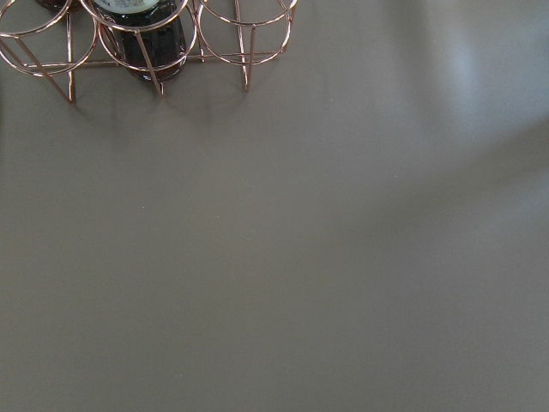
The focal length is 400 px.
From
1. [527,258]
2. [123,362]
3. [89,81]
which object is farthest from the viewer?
[527,258]

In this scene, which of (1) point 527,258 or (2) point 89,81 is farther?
(1) point 527,258

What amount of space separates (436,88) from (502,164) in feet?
0.369

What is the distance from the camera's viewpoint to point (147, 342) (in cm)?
36.9

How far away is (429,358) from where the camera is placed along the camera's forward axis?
39.9 cm

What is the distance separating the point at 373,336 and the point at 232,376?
0.143 metres

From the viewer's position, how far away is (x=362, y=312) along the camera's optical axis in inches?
15.67

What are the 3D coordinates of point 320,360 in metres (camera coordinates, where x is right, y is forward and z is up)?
(0.044, 0.385, -0.147)

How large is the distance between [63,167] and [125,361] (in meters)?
0.193

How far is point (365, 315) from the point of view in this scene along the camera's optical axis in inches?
15.67

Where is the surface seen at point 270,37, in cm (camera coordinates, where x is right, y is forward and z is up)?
(-0.5, 43.5, 18.6)

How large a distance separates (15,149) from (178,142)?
0.153 metres

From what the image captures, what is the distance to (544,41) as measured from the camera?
0.482 m

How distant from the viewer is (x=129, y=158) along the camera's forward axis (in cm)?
39.4

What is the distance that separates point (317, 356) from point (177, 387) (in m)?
0.133

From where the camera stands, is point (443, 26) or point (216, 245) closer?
point (216, 245)

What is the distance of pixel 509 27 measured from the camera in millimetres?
479

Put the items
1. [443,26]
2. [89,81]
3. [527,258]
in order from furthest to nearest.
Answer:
[443,26] > [527,258] > [89,81]

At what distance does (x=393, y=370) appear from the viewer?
0.392 meters

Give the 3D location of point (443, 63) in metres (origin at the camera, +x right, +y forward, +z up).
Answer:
(0.194, 0.458, 0.166)

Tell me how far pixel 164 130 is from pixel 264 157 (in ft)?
0.344

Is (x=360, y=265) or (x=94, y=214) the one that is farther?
(x=360, y=265)

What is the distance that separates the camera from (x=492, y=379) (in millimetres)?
403
